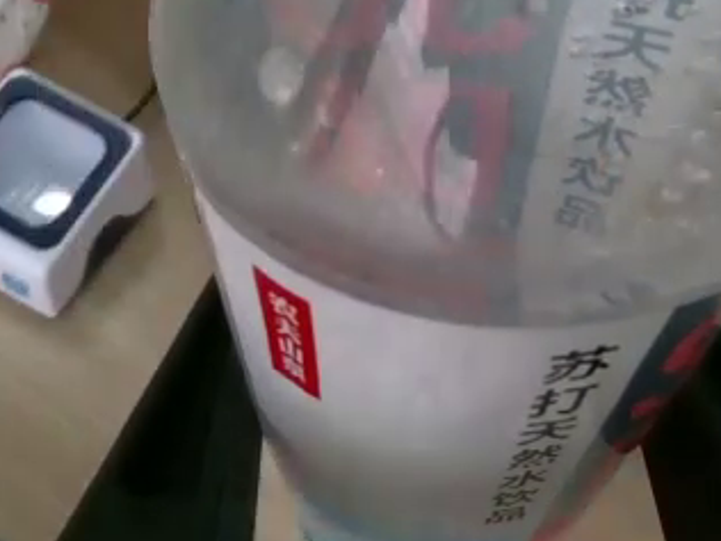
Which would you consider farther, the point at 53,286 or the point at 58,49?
the point at 58,49

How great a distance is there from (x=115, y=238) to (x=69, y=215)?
0.050 metres

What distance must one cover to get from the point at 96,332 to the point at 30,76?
0.156 m

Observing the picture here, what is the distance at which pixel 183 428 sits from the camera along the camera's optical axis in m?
0.091

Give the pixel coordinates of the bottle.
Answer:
(503, 238)

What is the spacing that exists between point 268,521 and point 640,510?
0.231 meters

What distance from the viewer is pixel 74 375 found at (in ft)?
1.435

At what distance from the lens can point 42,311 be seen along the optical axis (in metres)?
0.448

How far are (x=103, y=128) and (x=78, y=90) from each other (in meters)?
0.104

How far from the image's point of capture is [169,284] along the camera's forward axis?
47.0 cm

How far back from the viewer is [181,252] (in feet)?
1.576

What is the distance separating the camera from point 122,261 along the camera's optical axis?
0.471m

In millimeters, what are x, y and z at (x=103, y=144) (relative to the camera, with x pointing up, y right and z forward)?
(73, -150, 435)

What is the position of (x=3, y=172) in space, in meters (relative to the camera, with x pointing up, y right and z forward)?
(0.055, -0.202, 0.423)

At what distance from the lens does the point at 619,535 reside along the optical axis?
0.448 m

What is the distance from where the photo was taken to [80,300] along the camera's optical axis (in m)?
0.457
